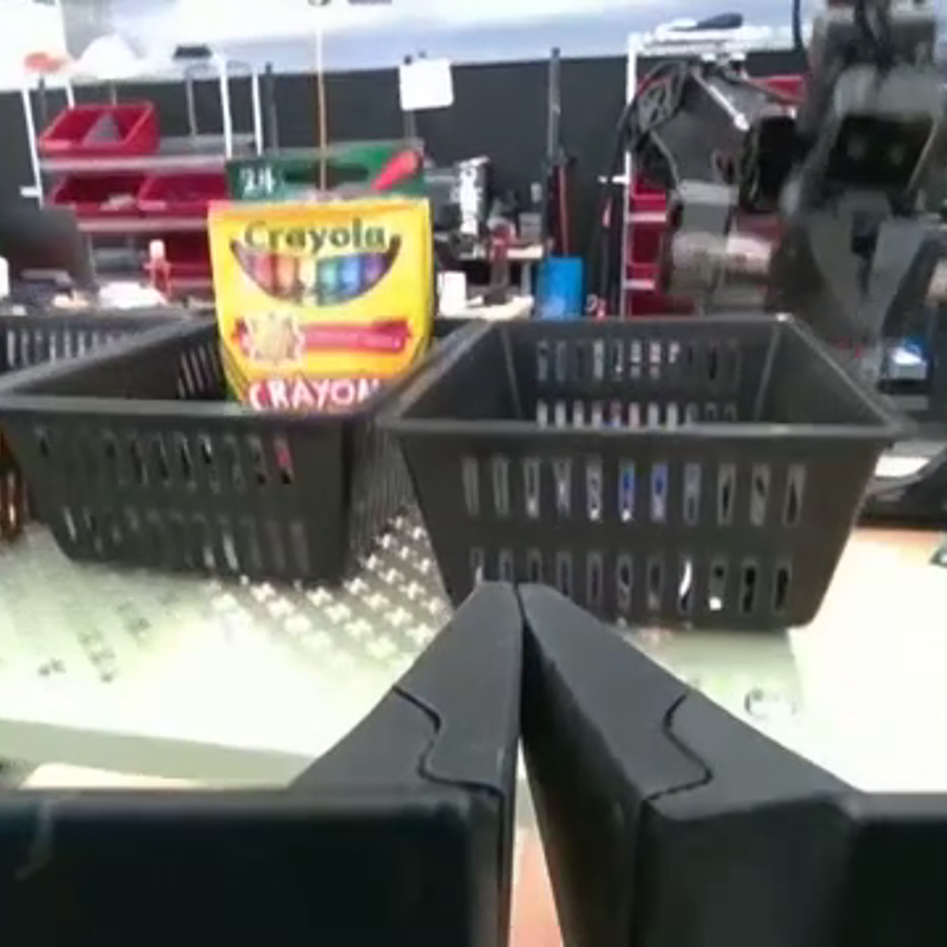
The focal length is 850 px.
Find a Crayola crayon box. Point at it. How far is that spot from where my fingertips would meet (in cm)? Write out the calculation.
Where the fingertips would meet: at (519, 630), depth ~ 11.0 cm
Crayola crayon box: at (319, 264), depth ~ 28.8 cm
Ahead = object depth - fingertip depth = 28.8 - 11.0 = 17.8 cm
Right of the fingertips ~ -5.1 cm
Down from the fingertips ~ -9.3 cm
Total distance = sqrt(ahead**2 + right**2 + down**2) = sqrt(17.8**2 + (-5.1)**2 + (-9.3)**2) = 20.7 cm
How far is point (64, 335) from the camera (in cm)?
36.4
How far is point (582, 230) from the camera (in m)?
3.905
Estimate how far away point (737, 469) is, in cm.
17.6
